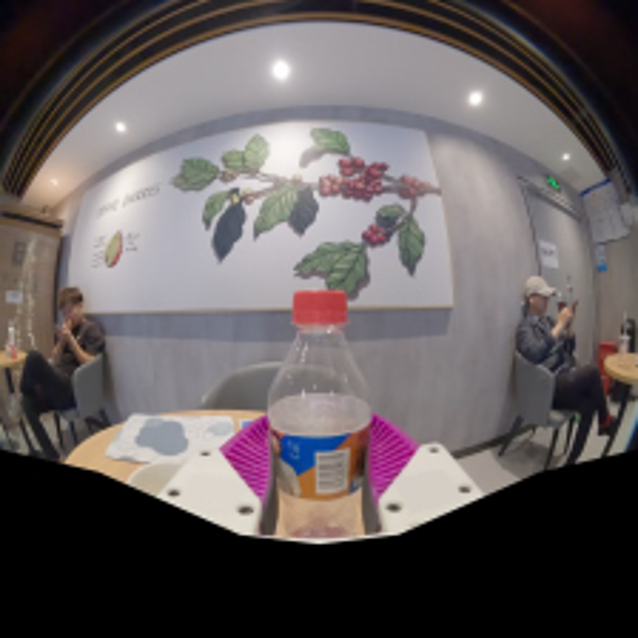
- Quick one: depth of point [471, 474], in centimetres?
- Around 112.9 centimetres.
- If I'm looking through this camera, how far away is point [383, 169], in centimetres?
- Around 125.1 centimetres.
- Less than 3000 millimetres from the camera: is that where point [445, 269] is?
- yes
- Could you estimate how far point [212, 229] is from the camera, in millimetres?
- Close to 1267 millimetres.
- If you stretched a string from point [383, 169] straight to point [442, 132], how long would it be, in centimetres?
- I'd say 74.9 centimetres.
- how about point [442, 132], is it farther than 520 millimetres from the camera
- yes
